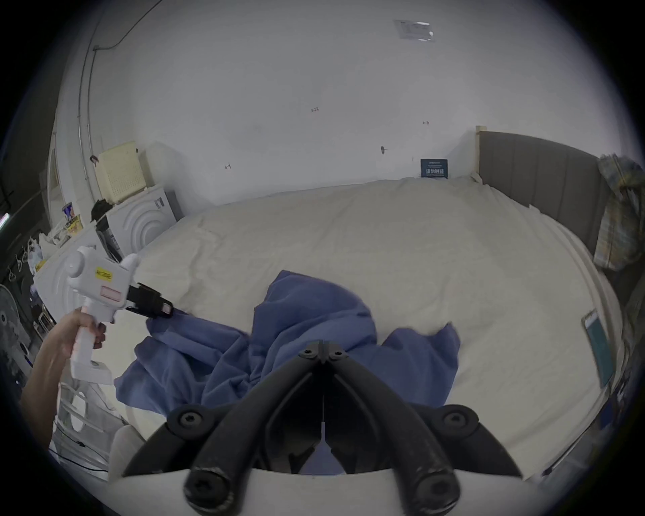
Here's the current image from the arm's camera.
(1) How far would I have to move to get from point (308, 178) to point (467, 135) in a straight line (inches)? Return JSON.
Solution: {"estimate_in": 40.0}
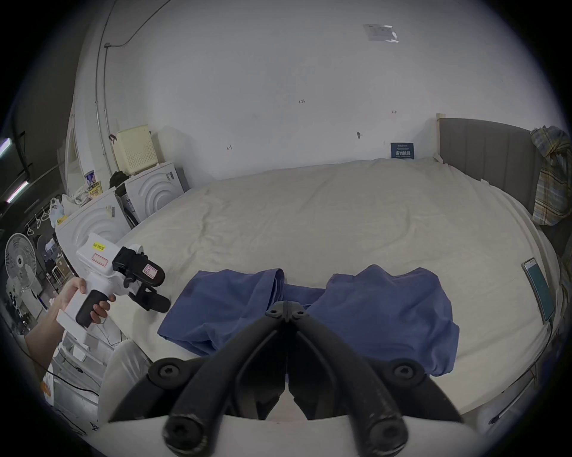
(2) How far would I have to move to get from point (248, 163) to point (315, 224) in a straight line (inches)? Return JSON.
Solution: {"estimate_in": 41.3}
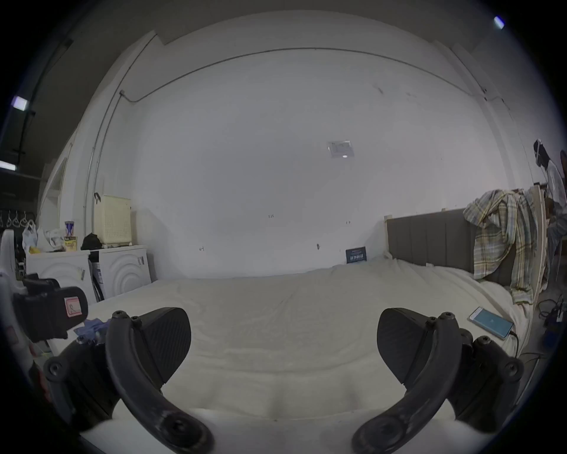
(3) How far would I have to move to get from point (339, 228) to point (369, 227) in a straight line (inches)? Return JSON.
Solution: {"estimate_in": 10.6}
